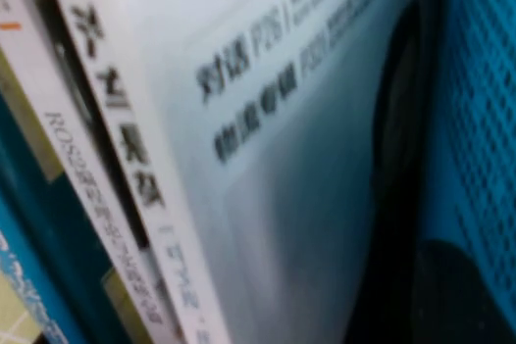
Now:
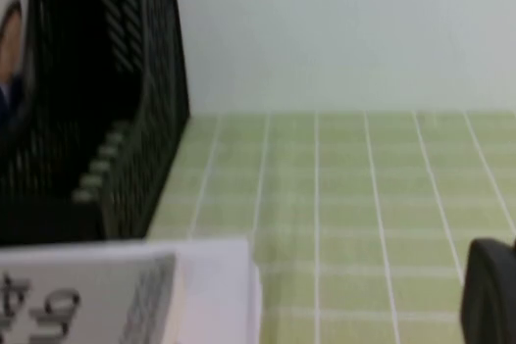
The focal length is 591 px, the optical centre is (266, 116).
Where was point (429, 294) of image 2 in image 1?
out of view
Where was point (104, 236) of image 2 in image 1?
out of view
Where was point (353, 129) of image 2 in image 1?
out of view
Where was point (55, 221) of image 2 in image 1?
out of view
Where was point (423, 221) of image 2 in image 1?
out of view
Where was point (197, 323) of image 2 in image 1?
out of view
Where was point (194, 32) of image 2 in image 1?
out of view
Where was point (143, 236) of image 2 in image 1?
out of view
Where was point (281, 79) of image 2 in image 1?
out of view
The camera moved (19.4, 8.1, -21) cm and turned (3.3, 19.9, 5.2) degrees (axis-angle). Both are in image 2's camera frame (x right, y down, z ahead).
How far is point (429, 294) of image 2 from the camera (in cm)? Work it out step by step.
In image 1: out of view, so can't triangulate
Depth ≈ 37.3 cm
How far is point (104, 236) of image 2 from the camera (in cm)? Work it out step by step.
In image 1: out of view, so can't triangulate
Depth ≈ 33.1 cm
